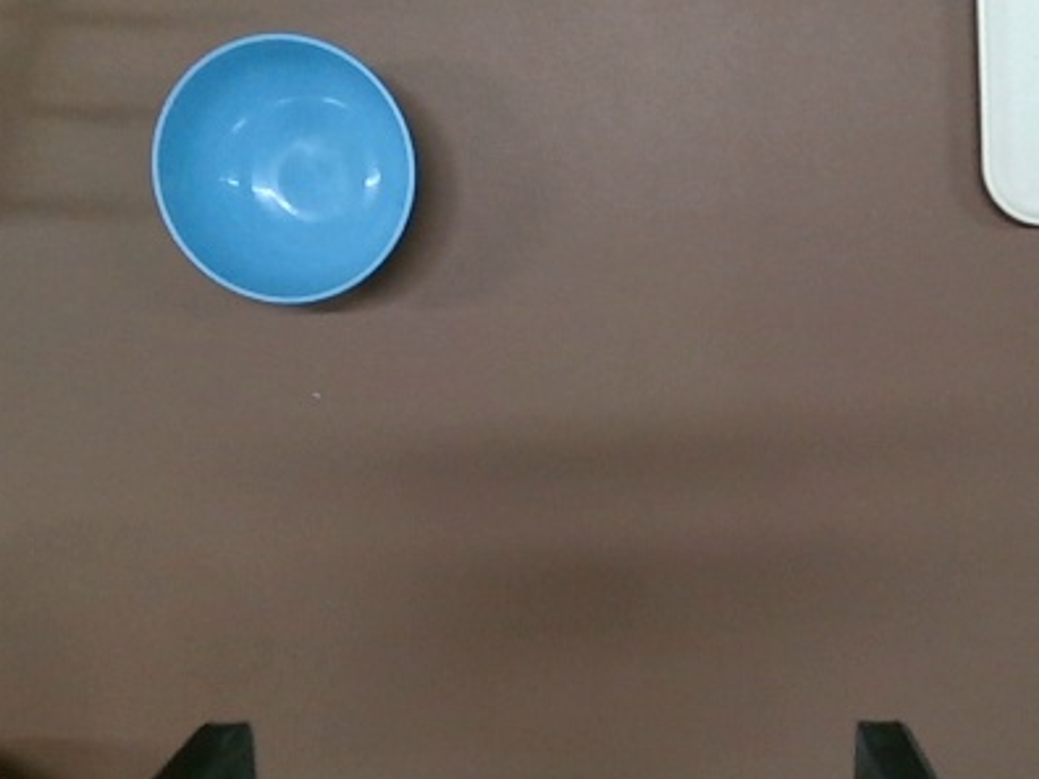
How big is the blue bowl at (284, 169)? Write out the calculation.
True size ≈ 13.8 cm
Opposite edges: (284, 35), (284, 305)
Size in the image = 305 − 35 = 270 px
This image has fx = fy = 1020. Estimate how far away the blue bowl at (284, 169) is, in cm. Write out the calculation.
Depth = focal length × true size ÷ size in the image = 1020 × 13.8 ÷ 270 = 52.1 cm
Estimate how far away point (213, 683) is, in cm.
60.6
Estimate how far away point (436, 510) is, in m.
0.59
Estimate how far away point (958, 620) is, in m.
0.59
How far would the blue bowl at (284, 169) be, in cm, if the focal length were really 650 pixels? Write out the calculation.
Depth = focal length × true size ÷ size in the image = 650 × 13.8 ÷ 270 = 33.2 cm
